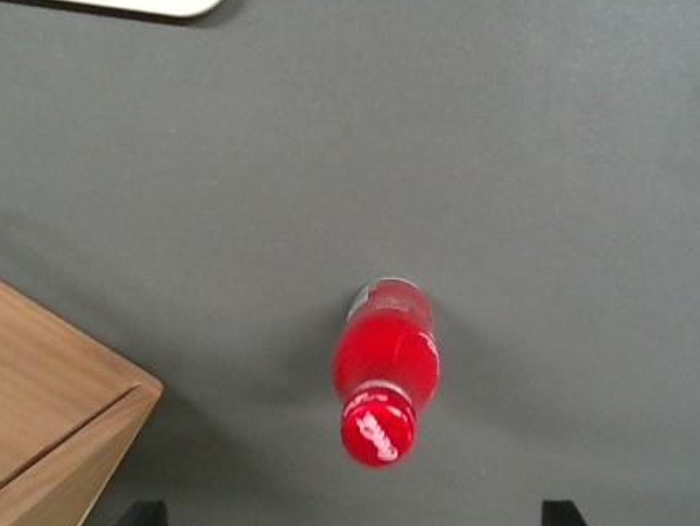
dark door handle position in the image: not visible
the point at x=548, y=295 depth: 402 millimetres
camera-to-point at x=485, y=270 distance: 402 millimetres
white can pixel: not found
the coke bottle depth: 265 millimetres
